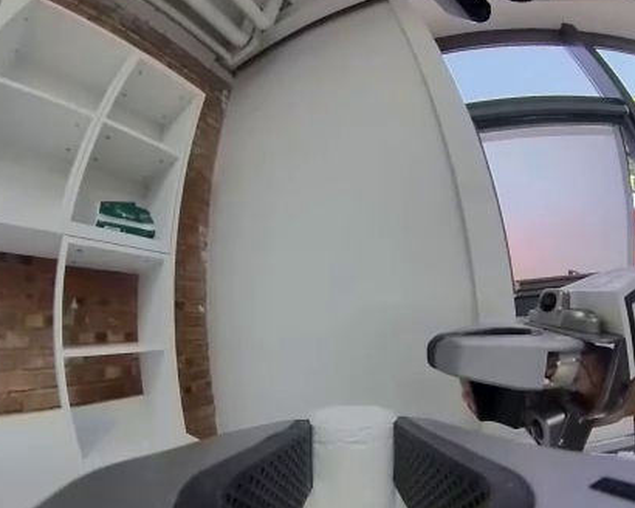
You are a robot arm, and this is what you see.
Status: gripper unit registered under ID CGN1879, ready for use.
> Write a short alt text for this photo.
A gripper holds a white cylindrical object in a room with white shelves, a brick wall and a large window.
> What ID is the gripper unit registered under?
CGN1879
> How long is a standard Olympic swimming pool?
50 metres
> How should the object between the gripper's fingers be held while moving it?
Upright, with a gentle, steady grip.
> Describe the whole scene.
A wide-angle view shows a room with a plain white wall, a brick wall behind white shelving, and a window with dark frames. White pipes run along the ceiling. A white cylindrical object sits between the gripper's fingers, and another grey device is held up on the right.
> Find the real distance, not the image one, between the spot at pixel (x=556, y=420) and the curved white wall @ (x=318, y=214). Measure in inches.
32.3 inches.
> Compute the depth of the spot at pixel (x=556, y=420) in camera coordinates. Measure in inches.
3.4 inches.
